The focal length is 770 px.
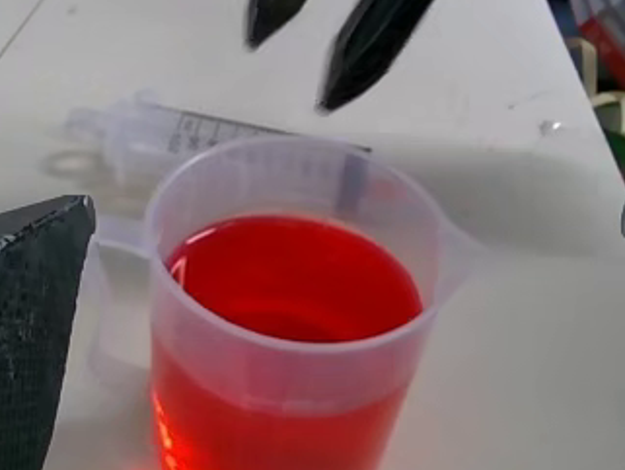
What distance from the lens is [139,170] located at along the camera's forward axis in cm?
38.4

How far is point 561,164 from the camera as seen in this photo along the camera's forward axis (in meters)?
0.450

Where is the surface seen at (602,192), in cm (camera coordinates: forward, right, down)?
(43.5, 16.2, -2.4)

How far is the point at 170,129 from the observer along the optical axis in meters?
0.412

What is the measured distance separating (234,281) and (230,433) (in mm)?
54

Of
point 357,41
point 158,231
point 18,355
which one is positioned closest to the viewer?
point 18,355

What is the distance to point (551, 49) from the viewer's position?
565mm

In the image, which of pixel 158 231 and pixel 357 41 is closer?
pixel 158 231

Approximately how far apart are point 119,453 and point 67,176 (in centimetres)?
15.7

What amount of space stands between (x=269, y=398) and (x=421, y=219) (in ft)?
0.262

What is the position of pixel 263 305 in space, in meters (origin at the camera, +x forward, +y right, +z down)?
(0.262, -0.017, 0.023)

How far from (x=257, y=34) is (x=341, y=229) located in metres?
0.132

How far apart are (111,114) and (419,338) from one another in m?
0.263

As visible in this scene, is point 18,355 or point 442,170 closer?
point 18,355

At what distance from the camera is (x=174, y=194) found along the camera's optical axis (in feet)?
0.797

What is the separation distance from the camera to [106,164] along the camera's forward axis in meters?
0.385

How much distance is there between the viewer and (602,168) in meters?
0.455

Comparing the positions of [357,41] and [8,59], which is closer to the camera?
[357,41]

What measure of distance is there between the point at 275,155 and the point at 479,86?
0.930 feet

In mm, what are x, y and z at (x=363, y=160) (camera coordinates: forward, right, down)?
(258, 17, -25)

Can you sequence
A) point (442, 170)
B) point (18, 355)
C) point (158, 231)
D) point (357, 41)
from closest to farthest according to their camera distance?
1. point (18, 355)
2. point (158, 231)
3. point (357, 41)
4. point (442, 170)

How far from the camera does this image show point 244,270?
262 millimetres

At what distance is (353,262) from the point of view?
264 mm
